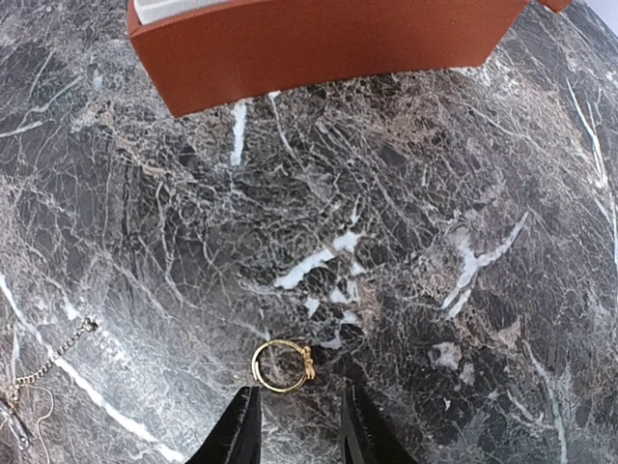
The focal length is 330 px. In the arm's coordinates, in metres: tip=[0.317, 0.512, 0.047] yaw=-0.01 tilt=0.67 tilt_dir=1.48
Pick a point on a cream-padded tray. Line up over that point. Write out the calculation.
Cream-padded tray: at (155, 14)
Where the gripper would land: (296, 380)
Offset right in the picture ≈ -0.049 m
Offset up in the picture ≈ 0.120 m
Picture right, in the arm's axes = (cos(yaw), sin(yaw)) = (cos(-0.01), sin(-0.01)) = (1.000, -0.010)
Picture up, in the arm's axes = (-sin(yaw), cos(yaw)) = (0.010, 1.000)
Move = offset right * picture right + offset up * picture up = -0.049 * (1.000, -0.010) + 0.120 * (0.010, 1.000) = (-0.048, 0.120) m
Goal = tip + move = (0.317, 0.512) + (-0.048, 0.120) = (0.269, 0.632) m
Distance to move = sqrt((-0.048)^2 + 0.120^2) = 0.129 m
Lined up to begin with (within 0.02 m)? 0.129 >= 0.02, so no
